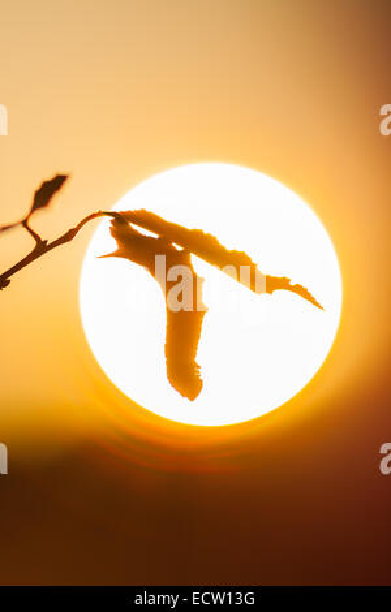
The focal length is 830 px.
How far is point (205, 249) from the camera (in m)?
0.25
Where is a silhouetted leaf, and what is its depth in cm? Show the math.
Location: (175, 319)
Edges: (123, 218), (200, 391)
Apparent span = √((200 - 123)² + (391 - 218)²) = 189 px
Real span ≈ 5.5 cm
Depth = focal length × real span / apparent span = 830 × 5.5 / 189 = 24.2 cm
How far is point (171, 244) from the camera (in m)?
0.26
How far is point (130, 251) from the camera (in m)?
0.26
